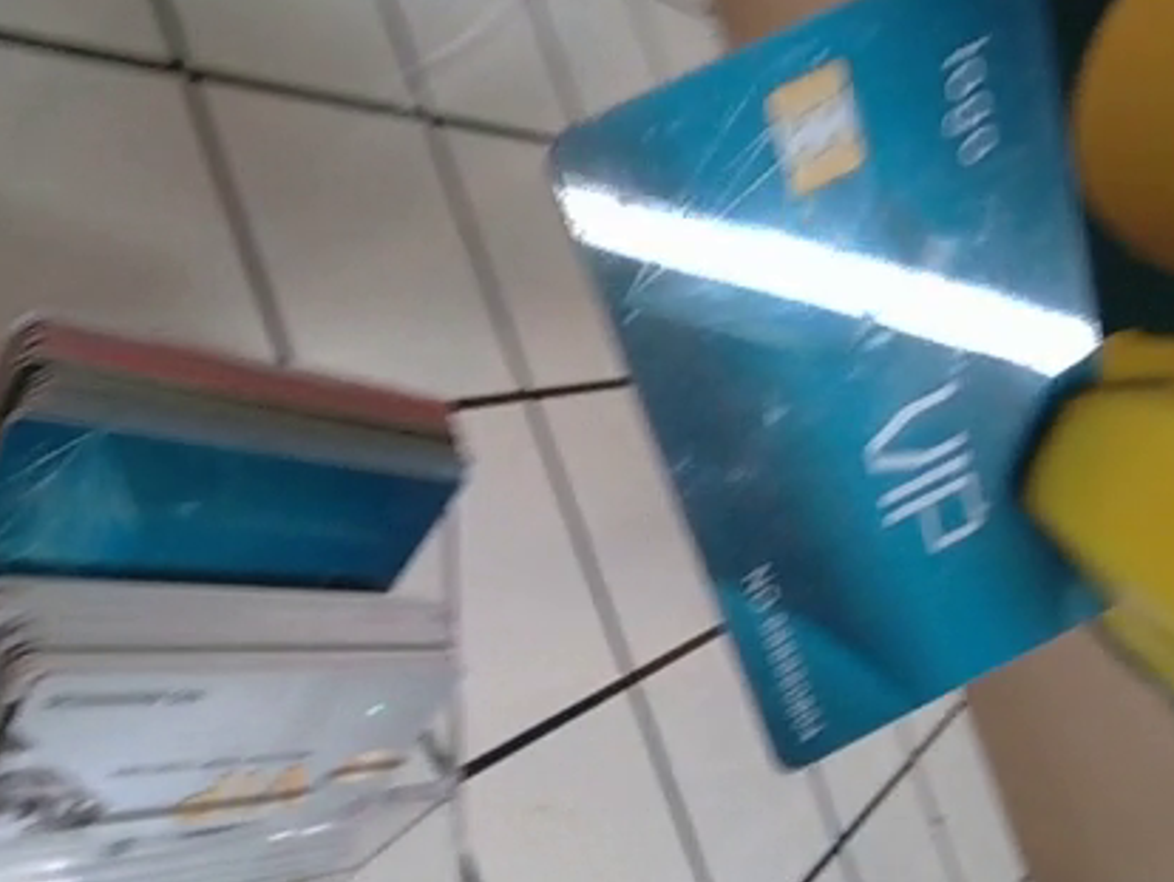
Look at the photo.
A grasp on the blue credit card at x=826, y=231 requires a jaw opening of about five centimetres.
The distance between the camera and the blue credit card at x=826, y=231 comes out to twelve centimetres.
